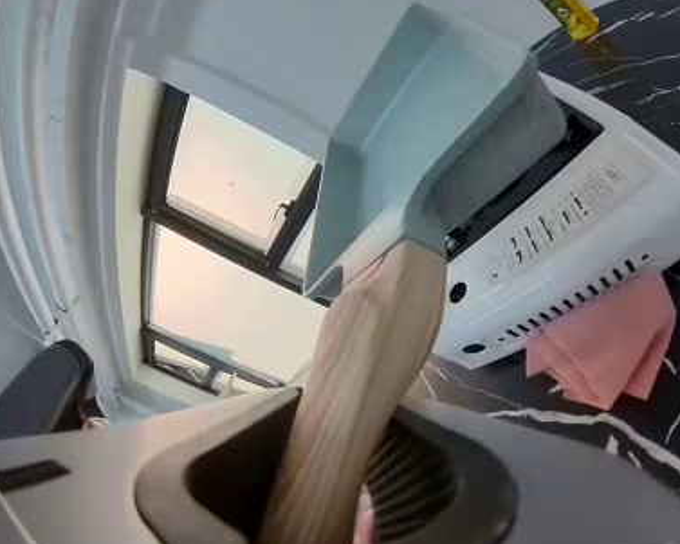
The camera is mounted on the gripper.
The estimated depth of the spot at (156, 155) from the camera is 1267 mm.
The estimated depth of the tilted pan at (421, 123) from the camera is 168 mm.
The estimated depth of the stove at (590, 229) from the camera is 153 mm.
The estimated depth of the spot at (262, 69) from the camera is 785 mm.
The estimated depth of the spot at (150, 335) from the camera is 2595 mm.
